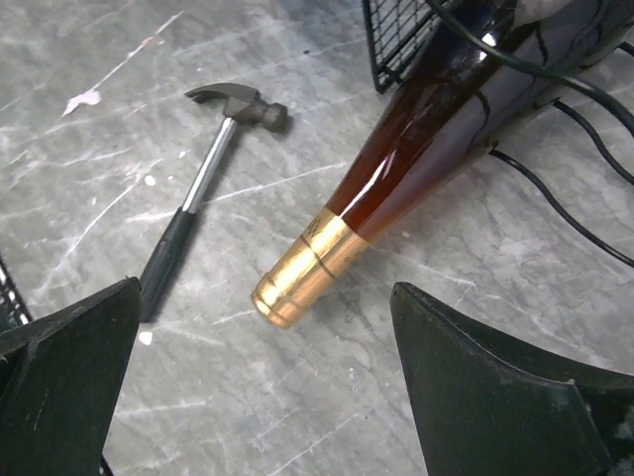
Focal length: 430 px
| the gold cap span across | 27 millimeters. |
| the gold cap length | 61 millimeters. |
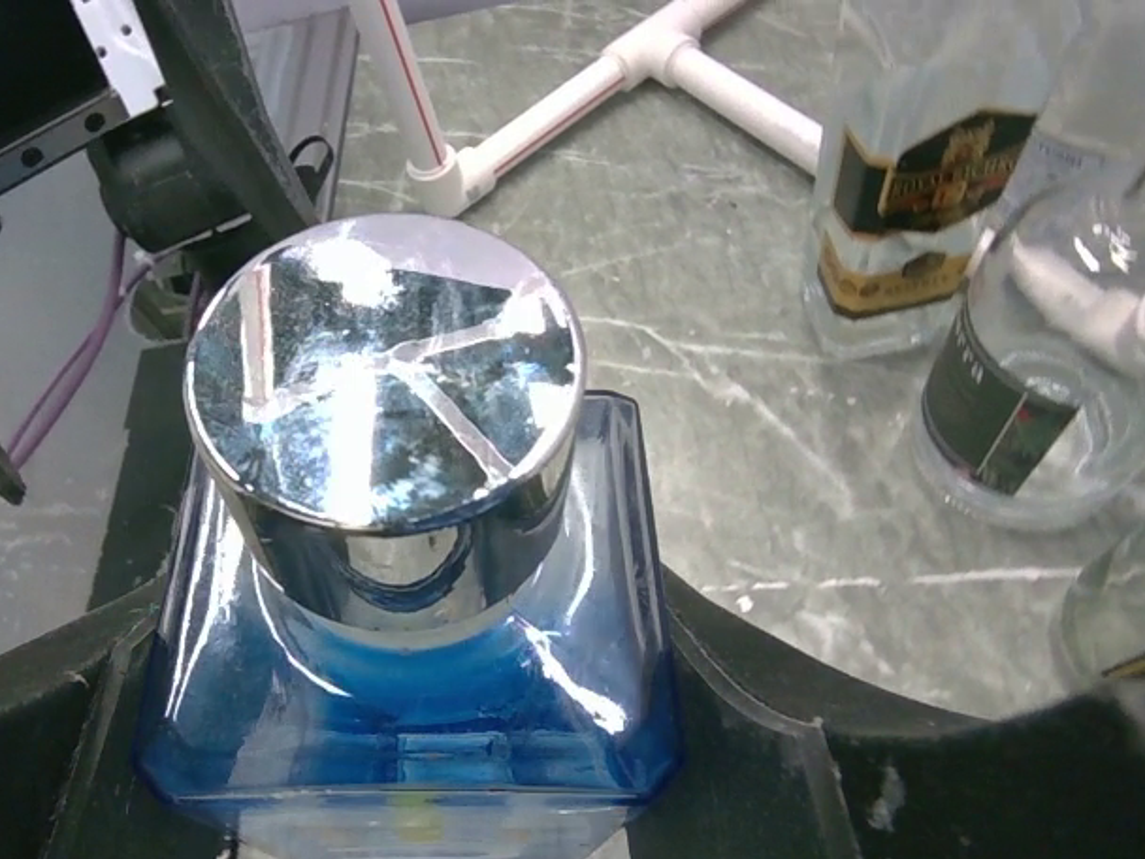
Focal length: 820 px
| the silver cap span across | 35 millimeters. |
